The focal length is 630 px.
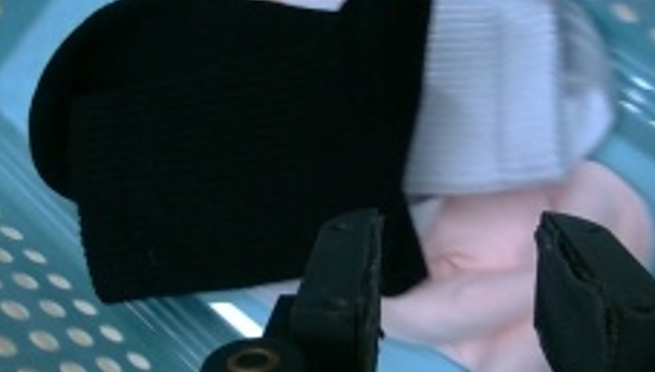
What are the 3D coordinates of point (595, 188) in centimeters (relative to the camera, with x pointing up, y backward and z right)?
(-0.1, -19.7, 8.8)

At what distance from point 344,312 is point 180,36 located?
0.179 m

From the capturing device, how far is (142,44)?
9.26 inches

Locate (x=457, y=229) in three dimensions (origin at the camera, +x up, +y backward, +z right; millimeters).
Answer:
(-15, -207, 44)

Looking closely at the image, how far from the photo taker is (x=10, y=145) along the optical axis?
286 mm

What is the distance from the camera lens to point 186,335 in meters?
0.245

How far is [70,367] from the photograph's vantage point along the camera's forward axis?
7.88 inches

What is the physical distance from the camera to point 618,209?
19.5 centimetres

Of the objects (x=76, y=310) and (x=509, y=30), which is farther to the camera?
(x=76, y=310)

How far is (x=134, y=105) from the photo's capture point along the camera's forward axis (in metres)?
0.221

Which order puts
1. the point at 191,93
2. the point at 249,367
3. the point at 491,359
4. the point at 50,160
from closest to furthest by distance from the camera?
1. the point at 249,367
2. the point at 491,359
3. the point at 191,93
4. the point at 50,160

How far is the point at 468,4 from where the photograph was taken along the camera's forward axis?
0.209 metres

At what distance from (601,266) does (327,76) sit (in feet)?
0.453

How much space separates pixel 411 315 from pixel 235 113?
0.089 m

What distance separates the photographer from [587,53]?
0.664 feet

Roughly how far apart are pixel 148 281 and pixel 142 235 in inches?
0.61
